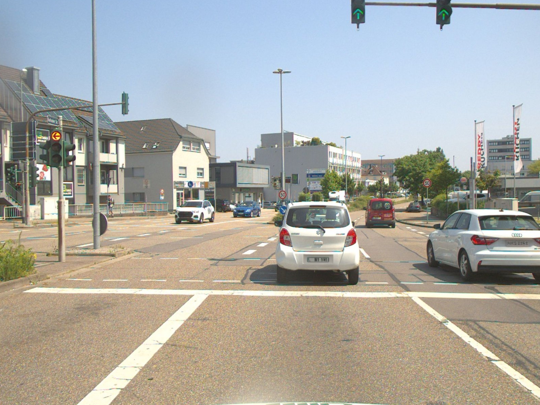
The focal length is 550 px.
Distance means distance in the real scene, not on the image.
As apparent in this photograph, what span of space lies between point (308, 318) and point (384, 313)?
1202mm

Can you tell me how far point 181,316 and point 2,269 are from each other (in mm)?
4091

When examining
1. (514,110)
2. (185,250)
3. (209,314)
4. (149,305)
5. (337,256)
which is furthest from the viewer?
(514,110)

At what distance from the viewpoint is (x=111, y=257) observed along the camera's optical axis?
15.0 metres

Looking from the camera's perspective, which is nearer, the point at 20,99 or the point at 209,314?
the point at 209,314

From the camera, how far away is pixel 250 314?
302 inches

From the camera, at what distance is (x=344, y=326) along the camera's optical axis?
6.81 metres

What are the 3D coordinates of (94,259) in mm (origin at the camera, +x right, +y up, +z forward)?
(-4591, -1419, 14454)

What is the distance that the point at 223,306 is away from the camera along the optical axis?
26.9ft

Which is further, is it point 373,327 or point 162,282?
point 162,282

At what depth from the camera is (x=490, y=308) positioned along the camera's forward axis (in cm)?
807

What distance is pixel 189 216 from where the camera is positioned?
37.2 m

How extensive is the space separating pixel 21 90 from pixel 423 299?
159 ft

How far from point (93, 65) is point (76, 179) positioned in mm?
38651

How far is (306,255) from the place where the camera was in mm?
9777

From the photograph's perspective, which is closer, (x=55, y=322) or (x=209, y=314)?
(x=55, y=322)

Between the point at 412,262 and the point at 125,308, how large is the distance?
8.84m

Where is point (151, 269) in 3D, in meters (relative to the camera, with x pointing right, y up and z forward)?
(-2.74, -1.46, 12.70)

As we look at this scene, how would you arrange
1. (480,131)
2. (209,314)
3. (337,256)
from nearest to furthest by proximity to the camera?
(209,314)
(337,256)
(480,131)

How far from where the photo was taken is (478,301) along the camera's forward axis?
28.3 feet

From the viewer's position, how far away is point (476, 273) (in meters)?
10.4

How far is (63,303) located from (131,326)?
207 centimetres

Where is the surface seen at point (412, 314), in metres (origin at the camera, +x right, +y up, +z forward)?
(1.98, -1.49, 7.60)
